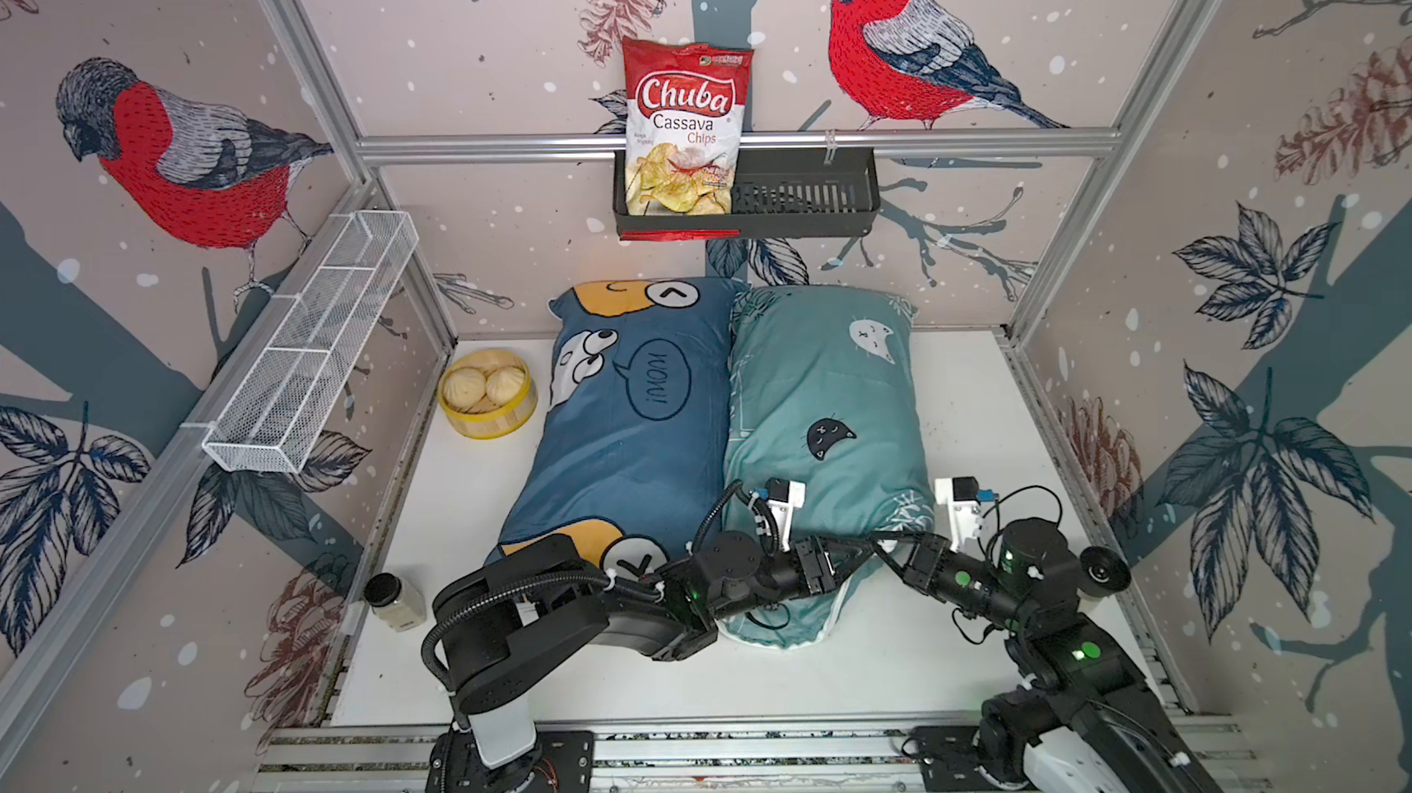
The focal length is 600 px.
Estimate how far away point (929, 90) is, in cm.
91.4
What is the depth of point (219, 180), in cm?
71.8
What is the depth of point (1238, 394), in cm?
75.1
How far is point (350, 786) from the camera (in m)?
0.740
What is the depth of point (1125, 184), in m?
0.978
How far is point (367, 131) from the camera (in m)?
0.942
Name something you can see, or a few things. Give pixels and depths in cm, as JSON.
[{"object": "black round knob", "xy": [1099, 571], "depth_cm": 78.9}, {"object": "small black-lidded jar", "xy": [384, 587], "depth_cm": 80.0}, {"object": "white wire mesh shelf", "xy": [259, 427], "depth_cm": 70.6}, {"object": "yellow tub of biscuits", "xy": [485, 394], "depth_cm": 108.6}, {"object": "red Chuba chips bag", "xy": [687, 105], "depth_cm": 84.2}]
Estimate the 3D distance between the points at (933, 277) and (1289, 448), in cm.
62.6
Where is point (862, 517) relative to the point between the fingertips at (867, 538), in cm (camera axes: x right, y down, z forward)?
0.6, -1.7, 4.6
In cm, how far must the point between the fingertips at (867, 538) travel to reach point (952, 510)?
11.0
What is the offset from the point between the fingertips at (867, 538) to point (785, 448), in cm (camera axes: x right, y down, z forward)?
-8.6, -10.0, 12.3
